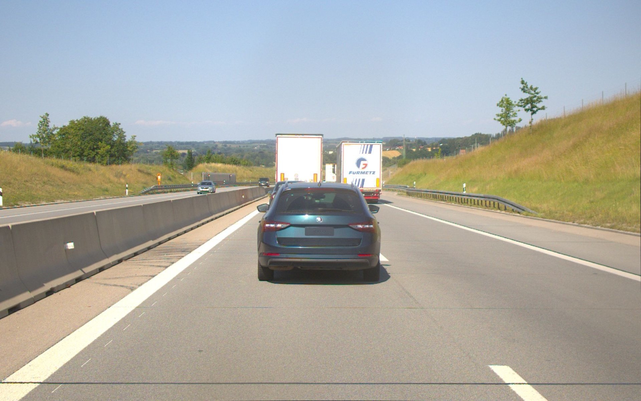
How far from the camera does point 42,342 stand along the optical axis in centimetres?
1054

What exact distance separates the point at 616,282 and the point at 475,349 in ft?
25.0

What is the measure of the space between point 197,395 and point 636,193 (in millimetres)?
36832

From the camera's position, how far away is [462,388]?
836cm

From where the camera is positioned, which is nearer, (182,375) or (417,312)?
(182,375)

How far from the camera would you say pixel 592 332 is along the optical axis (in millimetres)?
11412

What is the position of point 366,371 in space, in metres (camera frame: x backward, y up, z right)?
(-9.06, -1.37, 0.38)

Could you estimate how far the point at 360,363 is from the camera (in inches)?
370

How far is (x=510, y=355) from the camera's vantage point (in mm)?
9872

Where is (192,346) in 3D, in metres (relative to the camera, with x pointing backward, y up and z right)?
(-10.21, -1.32, -1.12)

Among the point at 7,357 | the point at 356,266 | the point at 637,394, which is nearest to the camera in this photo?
the point at 637,394

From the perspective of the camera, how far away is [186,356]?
9748mm

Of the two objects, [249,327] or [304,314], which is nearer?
[249,327]

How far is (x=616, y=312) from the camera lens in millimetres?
13149

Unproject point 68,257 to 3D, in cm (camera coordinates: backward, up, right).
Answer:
(-1694, -90, -370)

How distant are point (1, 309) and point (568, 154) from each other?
5427cm

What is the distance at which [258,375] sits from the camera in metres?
8.74

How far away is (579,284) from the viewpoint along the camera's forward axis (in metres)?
16.6

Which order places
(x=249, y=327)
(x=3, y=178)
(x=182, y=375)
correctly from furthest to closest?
(x=3, y=178)
(x=249, y=327)
(x=182, y=375)

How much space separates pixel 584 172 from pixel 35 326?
45.3m

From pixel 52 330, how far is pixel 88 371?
104 inches

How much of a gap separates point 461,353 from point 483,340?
0.93m

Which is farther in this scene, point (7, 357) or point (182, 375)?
point (7, 357)
